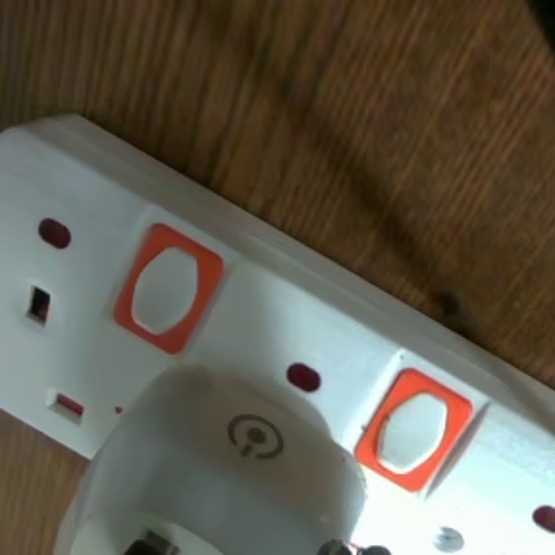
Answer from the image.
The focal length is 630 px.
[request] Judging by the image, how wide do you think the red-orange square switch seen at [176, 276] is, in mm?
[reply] Around 15 mm, I'd say.
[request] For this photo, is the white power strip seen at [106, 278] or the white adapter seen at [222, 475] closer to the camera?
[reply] That would be the white adapter.
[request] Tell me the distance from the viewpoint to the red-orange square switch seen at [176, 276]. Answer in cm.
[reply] Maybe 11.8 cm.
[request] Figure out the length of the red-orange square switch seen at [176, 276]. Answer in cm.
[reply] Maybe 2.2 cm.
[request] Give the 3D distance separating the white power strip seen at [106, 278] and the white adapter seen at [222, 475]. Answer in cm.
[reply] About 4.9 cm, straight-line.
